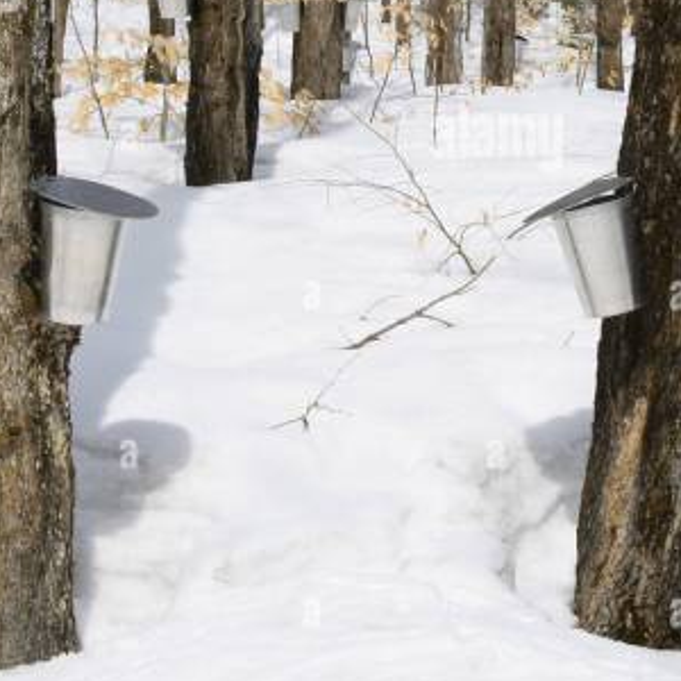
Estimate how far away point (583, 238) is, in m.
2.805
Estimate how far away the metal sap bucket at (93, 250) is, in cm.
287.3
